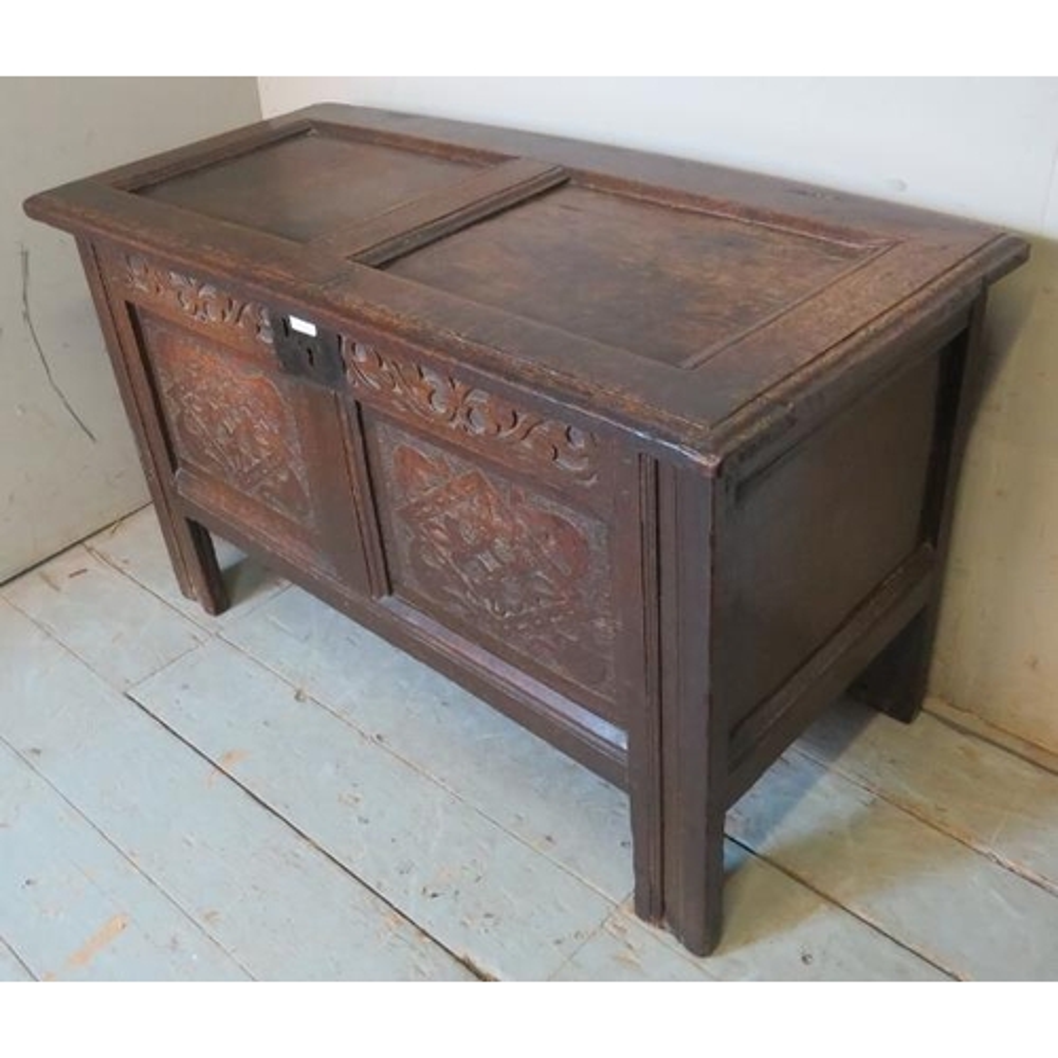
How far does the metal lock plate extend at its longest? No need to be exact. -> It comes to about 0.1 metres.
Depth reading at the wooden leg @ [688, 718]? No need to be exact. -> It's 1.9 metres away.
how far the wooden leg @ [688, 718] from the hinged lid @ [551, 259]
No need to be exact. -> Roughly 0.5 metres.
